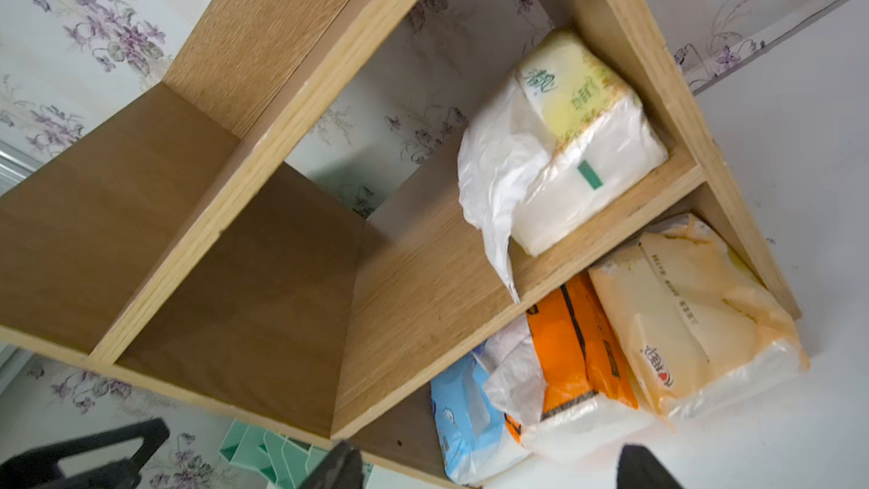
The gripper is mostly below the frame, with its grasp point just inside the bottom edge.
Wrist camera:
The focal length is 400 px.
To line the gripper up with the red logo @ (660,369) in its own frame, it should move 12 centimeters to the right and 11 centimeters down.
